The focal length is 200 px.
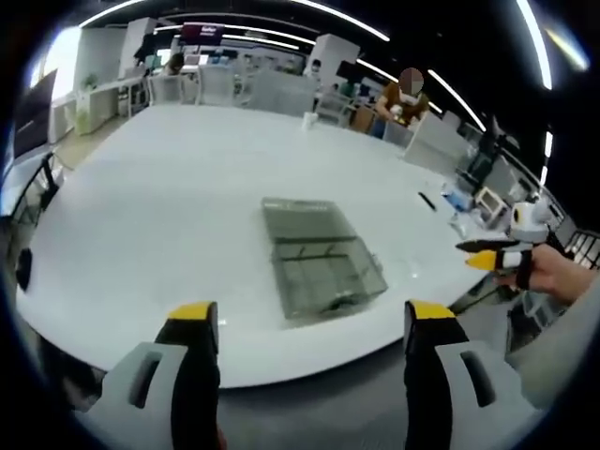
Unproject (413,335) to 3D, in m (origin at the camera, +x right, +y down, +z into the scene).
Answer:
(0.050, 0.056, 0.073)

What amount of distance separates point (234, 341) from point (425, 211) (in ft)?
2.384

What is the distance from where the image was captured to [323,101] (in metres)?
2.667

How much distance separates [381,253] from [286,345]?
0.282m

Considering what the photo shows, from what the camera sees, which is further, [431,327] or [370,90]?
[370,90]

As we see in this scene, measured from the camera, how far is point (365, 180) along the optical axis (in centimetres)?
67.6

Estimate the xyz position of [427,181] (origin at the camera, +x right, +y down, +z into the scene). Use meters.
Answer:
(0.692, -0.213, 0.996)

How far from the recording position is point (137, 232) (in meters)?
0.257

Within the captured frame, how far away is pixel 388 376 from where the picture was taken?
20.9 centimetres

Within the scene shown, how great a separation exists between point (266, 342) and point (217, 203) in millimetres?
281

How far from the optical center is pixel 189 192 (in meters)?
0.373

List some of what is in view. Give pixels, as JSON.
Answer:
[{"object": "clear plastic fixture", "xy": [321, 269]}]

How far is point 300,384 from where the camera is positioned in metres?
0.188

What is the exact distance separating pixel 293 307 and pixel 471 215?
1.146 m

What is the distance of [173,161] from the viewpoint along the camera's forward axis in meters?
0.435

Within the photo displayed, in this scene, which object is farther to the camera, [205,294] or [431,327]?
[205,294]

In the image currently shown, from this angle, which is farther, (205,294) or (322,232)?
(322,232)

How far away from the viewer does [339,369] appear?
21.6 cm
